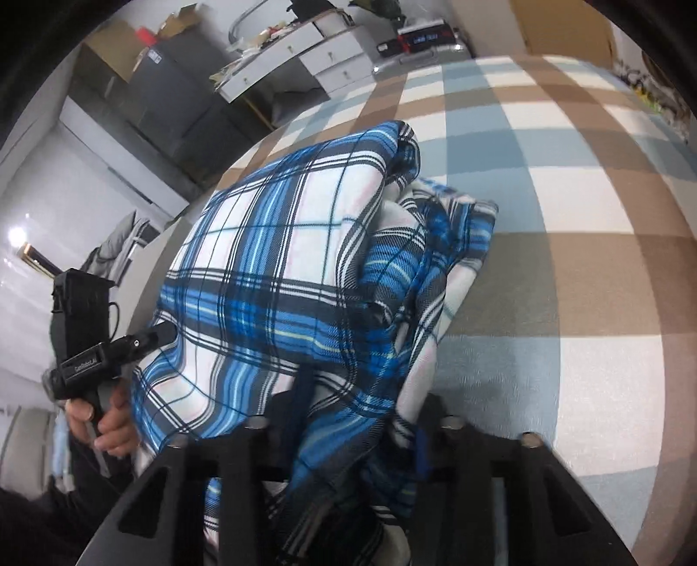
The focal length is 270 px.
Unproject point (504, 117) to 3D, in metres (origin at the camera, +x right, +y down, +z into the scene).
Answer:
(0.147, -0.182, 0.189)

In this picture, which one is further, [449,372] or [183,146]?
[183,146]

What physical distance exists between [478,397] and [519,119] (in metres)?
0.253

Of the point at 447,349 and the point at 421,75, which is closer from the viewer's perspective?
the point at 447,349

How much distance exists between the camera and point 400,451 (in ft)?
0.303

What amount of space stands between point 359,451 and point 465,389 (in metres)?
0.054

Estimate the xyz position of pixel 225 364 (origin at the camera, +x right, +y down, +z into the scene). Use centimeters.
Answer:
(-6.7, 3.3, 12.4)

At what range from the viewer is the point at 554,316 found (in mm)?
101

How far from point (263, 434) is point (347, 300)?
54 millimetres

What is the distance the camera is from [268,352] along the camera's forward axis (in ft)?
0.368

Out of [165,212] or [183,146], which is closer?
[183,146]

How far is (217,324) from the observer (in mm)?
127

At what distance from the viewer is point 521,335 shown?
10.6cm

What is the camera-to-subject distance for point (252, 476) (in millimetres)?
53

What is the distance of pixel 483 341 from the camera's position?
0.374ft

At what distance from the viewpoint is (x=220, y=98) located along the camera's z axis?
1.156 m

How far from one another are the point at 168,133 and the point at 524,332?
2277 mm

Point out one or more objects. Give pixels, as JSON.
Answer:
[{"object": "dark cabinet", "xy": [152, 96]}]
